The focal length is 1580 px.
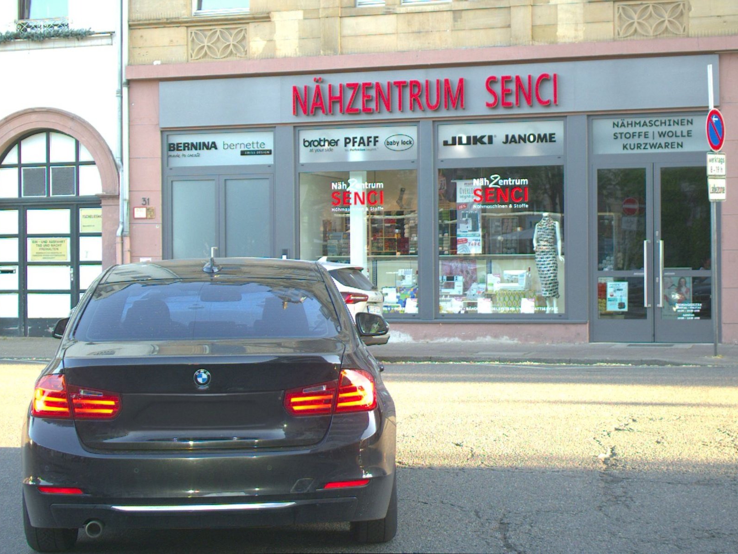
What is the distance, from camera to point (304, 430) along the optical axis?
6840mm

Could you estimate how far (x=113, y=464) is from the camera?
6.70 m

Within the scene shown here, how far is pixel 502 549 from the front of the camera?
7.77 meters

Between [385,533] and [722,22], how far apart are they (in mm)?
18199

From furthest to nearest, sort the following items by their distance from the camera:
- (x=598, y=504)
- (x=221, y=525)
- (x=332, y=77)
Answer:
(x=332, y=77), (x=598, y=504), (x=221, y=525)

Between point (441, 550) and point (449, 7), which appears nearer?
point (441, 550)

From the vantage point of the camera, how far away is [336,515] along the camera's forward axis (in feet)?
22.4

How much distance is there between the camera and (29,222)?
91.9ft

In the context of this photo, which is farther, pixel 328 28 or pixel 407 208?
pixel 407 208

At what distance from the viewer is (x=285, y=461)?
22.2 feet

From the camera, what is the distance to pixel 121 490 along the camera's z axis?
6.76 m

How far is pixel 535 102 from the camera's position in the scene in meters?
24.7

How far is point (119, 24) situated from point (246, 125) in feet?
9.72

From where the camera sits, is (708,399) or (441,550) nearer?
(441,550)

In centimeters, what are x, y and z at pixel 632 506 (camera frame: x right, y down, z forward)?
(149, 129, 897)

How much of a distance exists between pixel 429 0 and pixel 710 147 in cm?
896

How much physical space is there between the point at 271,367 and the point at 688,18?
1854cm

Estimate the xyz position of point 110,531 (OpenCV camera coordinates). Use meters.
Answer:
(-1.09, 1.06, 6.67)

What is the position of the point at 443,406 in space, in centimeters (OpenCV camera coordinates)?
(68, 116, 1432)

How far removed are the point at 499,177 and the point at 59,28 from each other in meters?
8.26

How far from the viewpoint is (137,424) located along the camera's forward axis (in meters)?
6.77

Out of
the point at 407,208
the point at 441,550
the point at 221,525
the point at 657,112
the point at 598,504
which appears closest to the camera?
the point at 221,525

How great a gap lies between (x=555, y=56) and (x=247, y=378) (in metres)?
18.4
